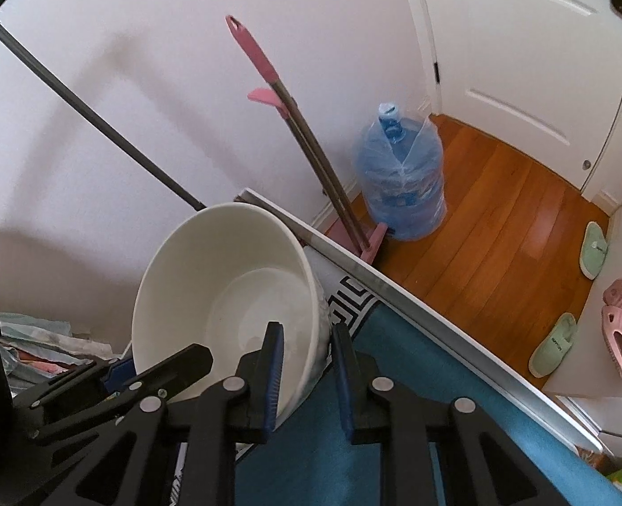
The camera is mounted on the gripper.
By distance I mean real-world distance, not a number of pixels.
Please give distance of the spot at x=384, y=444 from the spot at x=104, y=128.
Answer: Approximately 42.3 cm.
Find which of the spot at x=498, y=400 and the spot at x=351, y=179 lies farther from the camera.
Answer: The spot at x=351, y=179.
Find the depth of the spot at x=384, y=444.
Answer: Approximately 5.9 cm.
How much farther than the spot at x=104, y=128 is the spot at x=344, y=126 from the camera?
Answer: Approximately 54.6 cm.
Do you think the spot at x=458, y=348 or the spot at x=475, y=85 is closer to the camera?
Answer: The spot at x=458, y=348.
